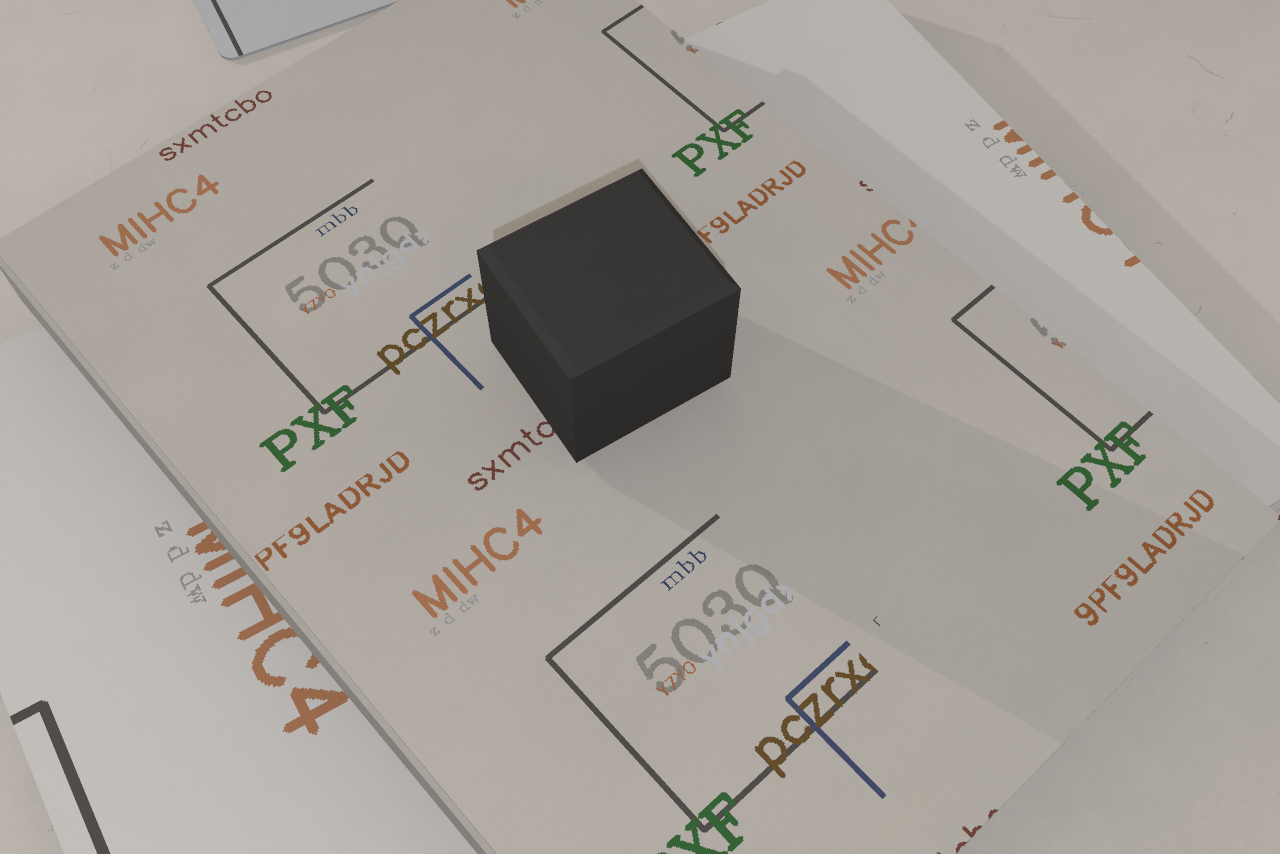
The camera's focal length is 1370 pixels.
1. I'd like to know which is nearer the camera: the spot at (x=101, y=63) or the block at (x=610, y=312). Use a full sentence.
Comparing how far the spot at (x=101, y=63) and the block at (x=610, y=312) are from the camera, the nearer is the block at (x=610, y=312).
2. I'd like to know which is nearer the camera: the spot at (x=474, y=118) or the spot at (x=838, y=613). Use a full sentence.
Comparing how far the spot at (x=474, y=118) and the spot at (x=838, y=613) are from the camera, the nearer is the spot at (x=838, y=613).
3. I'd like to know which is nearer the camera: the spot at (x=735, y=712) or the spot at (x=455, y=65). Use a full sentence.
Comparing how far the spot at (x=735, y=712) and the spot at (x=455, y=65) are from the camera, the nearer is the spot at (x=735, y=712).
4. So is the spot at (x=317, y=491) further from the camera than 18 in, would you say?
no
